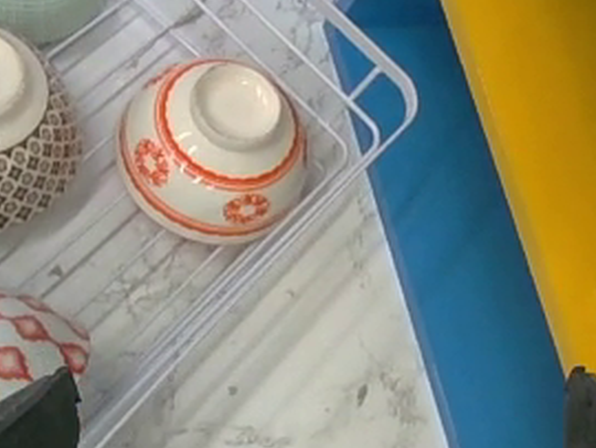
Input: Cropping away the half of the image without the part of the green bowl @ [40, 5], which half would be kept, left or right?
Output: Left
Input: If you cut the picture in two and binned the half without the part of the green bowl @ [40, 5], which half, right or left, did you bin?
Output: Right
